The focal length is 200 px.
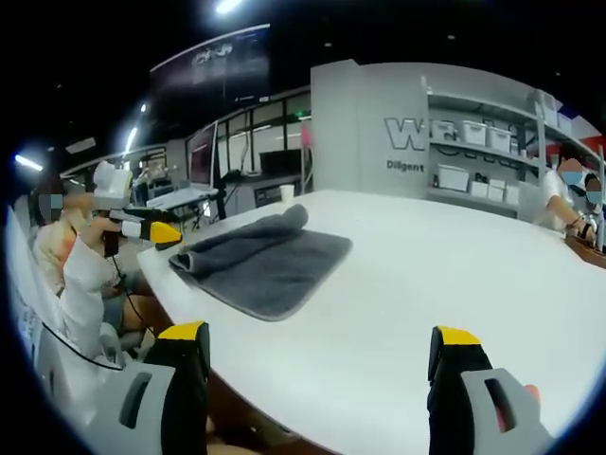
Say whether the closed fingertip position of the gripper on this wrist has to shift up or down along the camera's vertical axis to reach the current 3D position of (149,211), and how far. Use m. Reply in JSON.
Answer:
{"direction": "up", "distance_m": 0.099}

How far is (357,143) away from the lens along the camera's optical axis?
263.8cm

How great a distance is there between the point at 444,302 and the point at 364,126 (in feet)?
9.35

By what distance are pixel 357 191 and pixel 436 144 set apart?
4.500 feet

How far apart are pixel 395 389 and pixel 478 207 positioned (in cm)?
273.8

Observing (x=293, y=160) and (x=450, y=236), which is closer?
(x=450, y=236)

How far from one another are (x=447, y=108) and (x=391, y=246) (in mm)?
2635

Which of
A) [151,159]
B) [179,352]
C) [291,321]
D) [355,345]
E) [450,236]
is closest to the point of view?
[179,352]

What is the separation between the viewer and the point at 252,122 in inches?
154.89

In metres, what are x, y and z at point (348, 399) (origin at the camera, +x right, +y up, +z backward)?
(0.034, -0.158, -0.145)

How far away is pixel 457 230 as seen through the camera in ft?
1.86

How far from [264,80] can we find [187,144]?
5750 millimetres

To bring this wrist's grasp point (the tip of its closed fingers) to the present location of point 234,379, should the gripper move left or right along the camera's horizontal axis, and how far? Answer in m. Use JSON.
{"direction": "left", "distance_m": 0.098}

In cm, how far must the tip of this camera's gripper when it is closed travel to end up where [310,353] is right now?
11.3

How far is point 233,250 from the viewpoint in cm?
40.3

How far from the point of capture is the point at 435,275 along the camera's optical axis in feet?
1.11

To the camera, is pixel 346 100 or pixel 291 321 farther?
pixel 346 100

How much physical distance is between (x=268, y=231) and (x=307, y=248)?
102 millimetres

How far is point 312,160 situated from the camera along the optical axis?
9.762 ft

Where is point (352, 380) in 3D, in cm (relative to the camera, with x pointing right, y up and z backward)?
(4.0, -15.0, -16.6)

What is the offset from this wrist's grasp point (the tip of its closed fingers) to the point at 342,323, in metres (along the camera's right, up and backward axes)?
(0.027, -0.062, -0.122)

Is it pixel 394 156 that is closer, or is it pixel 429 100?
pixel 429 100

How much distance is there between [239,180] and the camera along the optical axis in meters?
2.41

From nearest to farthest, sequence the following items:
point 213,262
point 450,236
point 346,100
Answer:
point 213,262, point 450,236, point 346,100

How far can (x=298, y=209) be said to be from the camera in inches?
20.19

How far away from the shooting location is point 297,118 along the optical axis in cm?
337.9

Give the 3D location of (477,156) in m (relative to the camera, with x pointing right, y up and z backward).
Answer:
(2.163, 1.054, -1.819)
